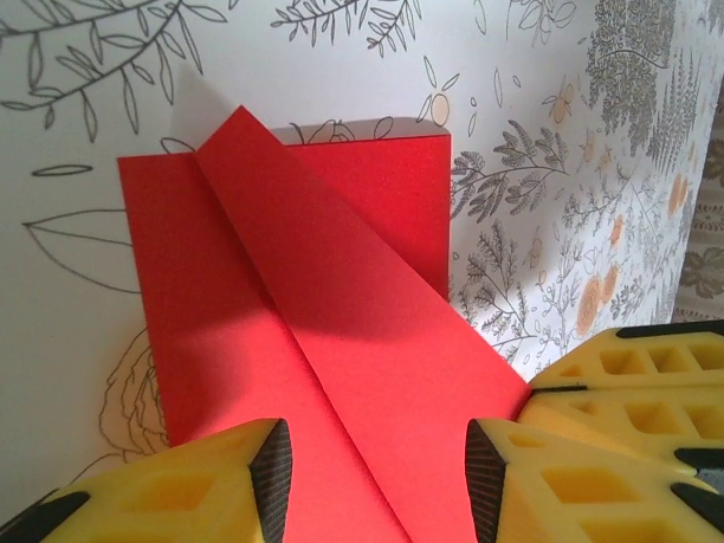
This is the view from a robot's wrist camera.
Input: Now find how far pixel (x=310, y=408) is from the red paper at pixel (x=342, y=329).
Output: Roughly 26 mm.
Input: does the red paper at pixel (x=342, y=329) exceed 60 mm in distance from the camera
Output: Yes.
Input: Estimate the distance from the camera to pixel (x=254, y=128).
Output: Roughly 88 mm.
Input: please estimate depth for pixel (x=405, y=441)
Output: Roughly 123 mm.
Input: How big is the depth gap between pixel (x=659, y=137) and pixel (x=522, y=198)?
Output: Roughly 148 mm.
Input: What is the distance between the camera and pixel (x=156, y=304)?
Output: Roughly 85 mm.
Input: I'd like the distance from the camera to pixel (x=310, y=408).
Output: Roughly 117 mm.
